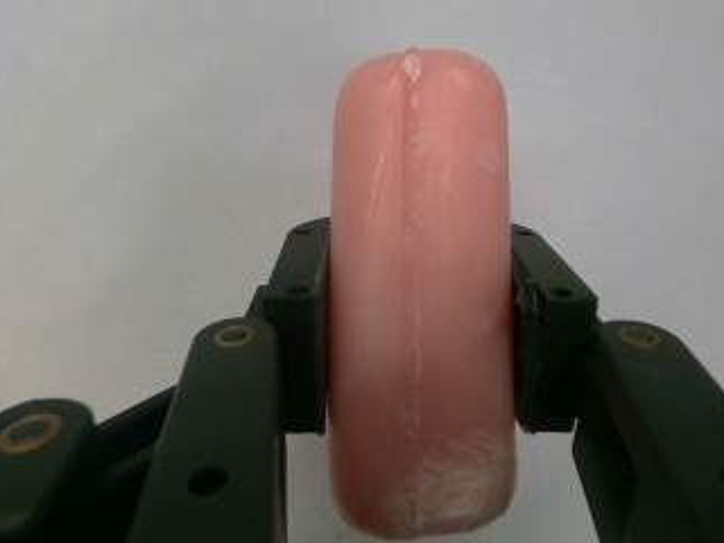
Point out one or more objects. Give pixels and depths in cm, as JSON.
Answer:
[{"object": "sausage", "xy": [419, 281], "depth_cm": 6.8}]

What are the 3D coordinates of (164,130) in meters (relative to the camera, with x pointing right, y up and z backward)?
(-0.063, 0.045, -0.158)

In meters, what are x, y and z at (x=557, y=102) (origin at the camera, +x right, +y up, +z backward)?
(0.066, 0.057, -0.163)

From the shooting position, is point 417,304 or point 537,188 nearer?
point 417,304

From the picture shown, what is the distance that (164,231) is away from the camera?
153 millimetres

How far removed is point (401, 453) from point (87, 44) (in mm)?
166

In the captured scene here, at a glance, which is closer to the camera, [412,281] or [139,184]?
[412,281]

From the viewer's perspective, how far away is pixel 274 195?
0.156 m

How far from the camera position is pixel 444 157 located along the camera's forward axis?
0.068m

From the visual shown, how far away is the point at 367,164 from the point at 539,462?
0.117m

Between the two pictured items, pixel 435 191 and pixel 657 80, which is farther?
pixel 657 80

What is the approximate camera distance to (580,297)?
7.0 centimetres

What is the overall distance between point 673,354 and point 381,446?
0.043 m

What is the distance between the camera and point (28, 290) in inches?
5.86

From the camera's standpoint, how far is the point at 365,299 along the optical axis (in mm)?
71

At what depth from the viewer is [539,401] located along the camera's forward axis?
0.074 meters

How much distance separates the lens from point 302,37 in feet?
0.539

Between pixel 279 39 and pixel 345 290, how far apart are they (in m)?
0.123
